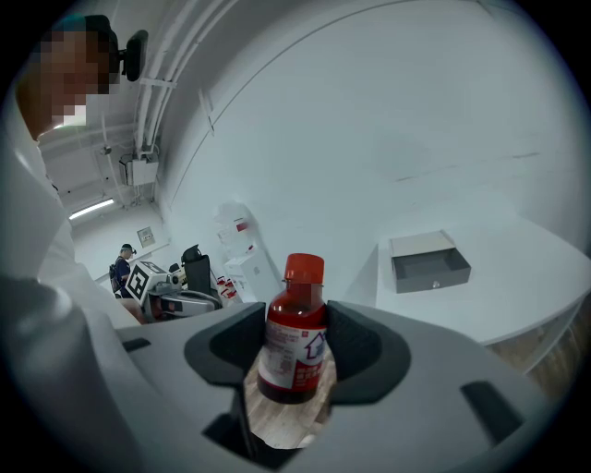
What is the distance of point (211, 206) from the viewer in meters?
1.366

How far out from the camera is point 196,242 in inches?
76.74

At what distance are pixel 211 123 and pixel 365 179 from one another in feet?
4.621

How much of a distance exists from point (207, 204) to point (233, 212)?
0.665 metres

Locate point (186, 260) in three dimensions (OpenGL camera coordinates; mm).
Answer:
(-1184, -274, -1259)

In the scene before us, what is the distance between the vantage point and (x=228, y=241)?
39.14 inches

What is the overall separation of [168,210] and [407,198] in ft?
12.241

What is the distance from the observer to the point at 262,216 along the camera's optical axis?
41.10 inches

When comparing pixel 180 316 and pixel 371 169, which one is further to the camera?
pixel 371 169

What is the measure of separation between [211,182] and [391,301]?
1636 millimetres

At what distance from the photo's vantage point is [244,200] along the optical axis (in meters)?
1.091

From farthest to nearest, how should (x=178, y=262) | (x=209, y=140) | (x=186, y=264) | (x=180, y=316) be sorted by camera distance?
(x=178, y=262)
(x=186, y=264)
(x=209, y=140)
(x=180, y=316)

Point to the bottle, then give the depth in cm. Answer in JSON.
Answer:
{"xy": [295, 334], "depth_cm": 7.6}

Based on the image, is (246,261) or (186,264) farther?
(186,264)

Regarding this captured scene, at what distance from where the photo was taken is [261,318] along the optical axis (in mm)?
85

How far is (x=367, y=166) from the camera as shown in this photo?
604 millimetres

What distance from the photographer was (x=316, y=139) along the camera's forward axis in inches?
26.49

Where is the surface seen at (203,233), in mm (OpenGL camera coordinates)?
(-1253, 18, -1684)
